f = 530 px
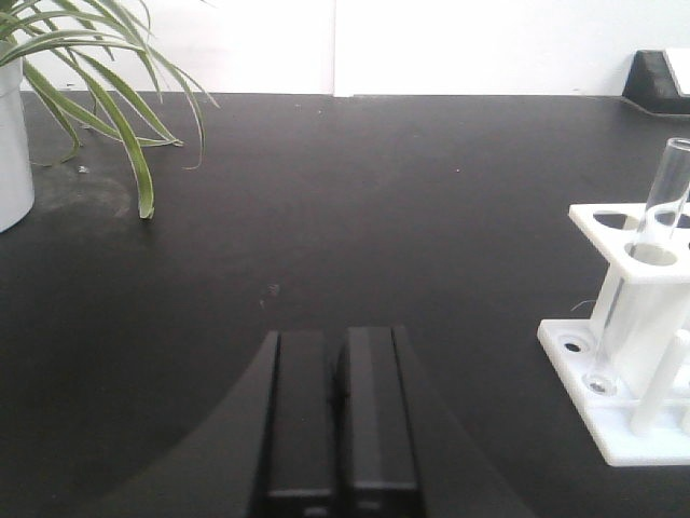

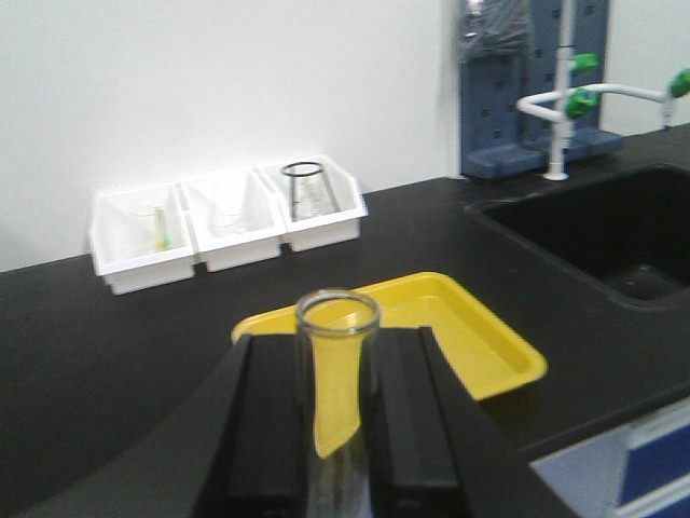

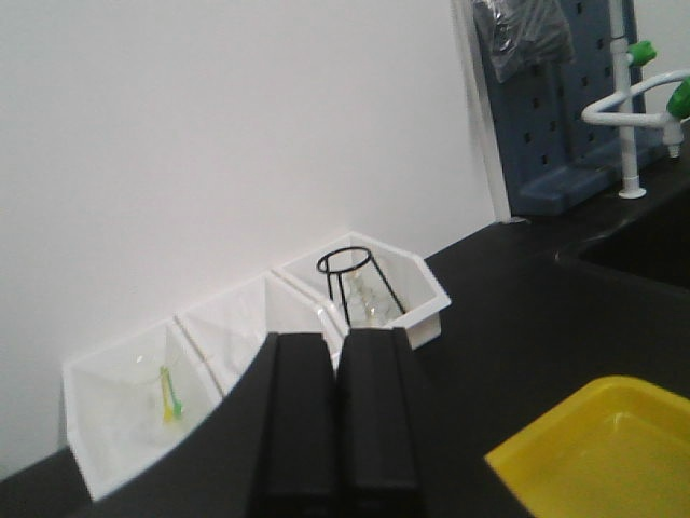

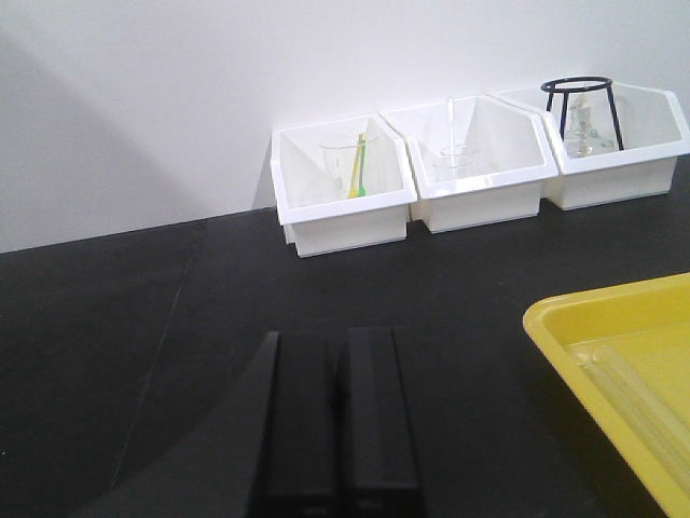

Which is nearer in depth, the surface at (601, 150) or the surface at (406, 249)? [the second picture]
The surface at (406, 249), by the look of it.

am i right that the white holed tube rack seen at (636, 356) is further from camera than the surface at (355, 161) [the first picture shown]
no

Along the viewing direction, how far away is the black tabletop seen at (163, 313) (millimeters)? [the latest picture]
Roughly 551 millimeters from the viewpoint.

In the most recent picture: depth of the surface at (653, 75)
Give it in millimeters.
802 millimeters, roughly.

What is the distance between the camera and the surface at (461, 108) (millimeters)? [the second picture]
1218 millimeters, roughly.

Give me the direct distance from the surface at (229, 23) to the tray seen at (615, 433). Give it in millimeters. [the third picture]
674 millimeters

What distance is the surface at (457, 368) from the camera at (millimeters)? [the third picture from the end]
Its depth is about 652 millimeters.

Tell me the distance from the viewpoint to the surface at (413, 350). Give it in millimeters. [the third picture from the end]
I'd estimate 110 millimeters.

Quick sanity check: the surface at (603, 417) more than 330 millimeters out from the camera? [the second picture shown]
yes

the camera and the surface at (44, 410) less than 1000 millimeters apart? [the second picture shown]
yes

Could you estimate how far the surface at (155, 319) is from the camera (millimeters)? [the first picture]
Around 357 millimeters.

